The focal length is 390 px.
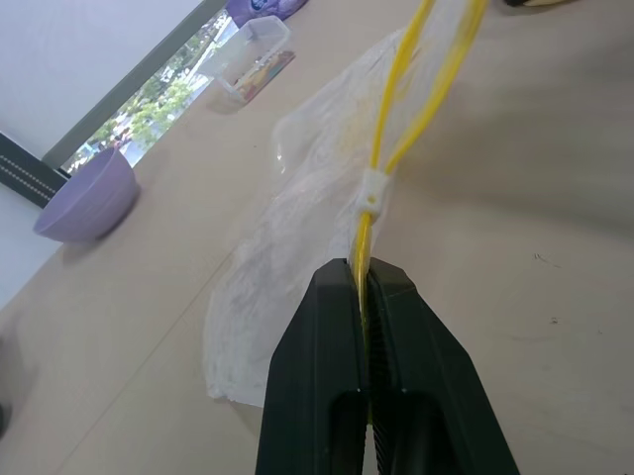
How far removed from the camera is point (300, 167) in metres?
0.244

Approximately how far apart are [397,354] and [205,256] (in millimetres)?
227

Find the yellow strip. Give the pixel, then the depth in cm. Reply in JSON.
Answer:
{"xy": [364, 236], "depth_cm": 9.8}

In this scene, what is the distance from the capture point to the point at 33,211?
658 mm

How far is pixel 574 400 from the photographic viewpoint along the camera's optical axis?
4.14 inches

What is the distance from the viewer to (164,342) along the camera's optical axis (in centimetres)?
23.5

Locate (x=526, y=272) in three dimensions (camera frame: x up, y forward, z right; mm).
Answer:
(-11, 134, 72)

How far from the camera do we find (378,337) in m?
0.070

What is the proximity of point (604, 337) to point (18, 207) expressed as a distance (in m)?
0.793

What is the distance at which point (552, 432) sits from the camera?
0.340 ft

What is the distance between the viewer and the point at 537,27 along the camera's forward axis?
0.206 m

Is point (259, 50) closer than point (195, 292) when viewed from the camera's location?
No

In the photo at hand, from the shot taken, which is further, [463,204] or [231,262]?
[231,262]

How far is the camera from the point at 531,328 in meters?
0.123

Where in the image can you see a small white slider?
[370, 191]

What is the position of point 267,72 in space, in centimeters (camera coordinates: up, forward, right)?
(18.6, 43.4, -5.5)

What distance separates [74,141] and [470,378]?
0.815 m

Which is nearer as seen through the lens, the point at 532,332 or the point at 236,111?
the point at 532,332

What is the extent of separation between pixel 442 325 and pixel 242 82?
0.456m
